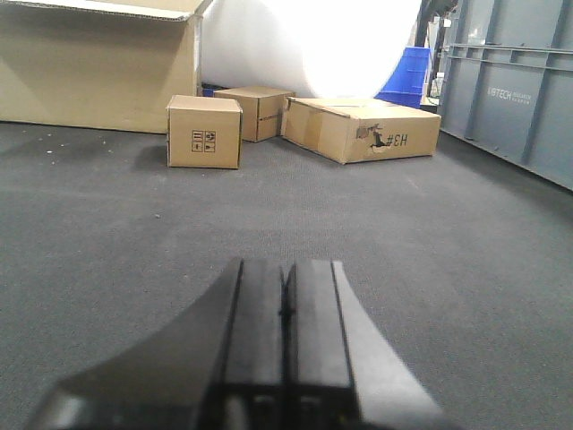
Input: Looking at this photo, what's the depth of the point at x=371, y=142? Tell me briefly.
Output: Roughly 843 millimetres.
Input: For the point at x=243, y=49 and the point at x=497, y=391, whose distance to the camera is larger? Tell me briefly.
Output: Looks like the point at x=243, y=49.
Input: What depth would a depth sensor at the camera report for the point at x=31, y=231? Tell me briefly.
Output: Somewhere near 471 millimetres.
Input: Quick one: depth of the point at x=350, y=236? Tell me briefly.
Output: 526 millimetres or so.
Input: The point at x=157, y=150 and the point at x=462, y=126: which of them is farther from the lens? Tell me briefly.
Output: Farther: the point at x=462, y=126
